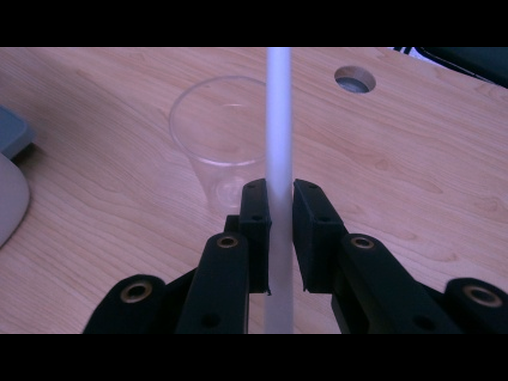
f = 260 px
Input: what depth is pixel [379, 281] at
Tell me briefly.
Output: The estimated depth of pixel [379, 281] from the camera is 2.3 inches.
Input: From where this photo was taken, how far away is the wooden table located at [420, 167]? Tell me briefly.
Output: The z-distance from the camera to the wooden table located at [420, 167] is 10.0 inches.
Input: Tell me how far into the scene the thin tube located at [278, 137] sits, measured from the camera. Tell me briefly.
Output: The estimated depth of the thin tube located at [278, 137] from the camera is 3.9 inches.
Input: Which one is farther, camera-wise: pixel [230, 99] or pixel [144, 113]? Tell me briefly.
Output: Comparing pixel [144, 113] and pixel [230, 99], the more distant object is pixel [144, 113].
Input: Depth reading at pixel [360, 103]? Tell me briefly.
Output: Along the camera's viewing axis, pixel [360, 103] is 11.5 inches out.
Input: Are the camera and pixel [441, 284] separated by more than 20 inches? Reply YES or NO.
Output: NO
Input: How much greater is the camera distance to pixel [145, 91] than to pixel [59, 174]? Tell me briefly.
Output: Compared with pixel [59, 174], pixel [145, 91] is farther from the lens by 2.1 inches.
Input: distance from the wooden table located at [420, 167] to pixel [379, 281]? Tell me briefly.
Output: The distance from the wooden table located at [420, 167] to pixel [379, 281] is 9.5 inches.
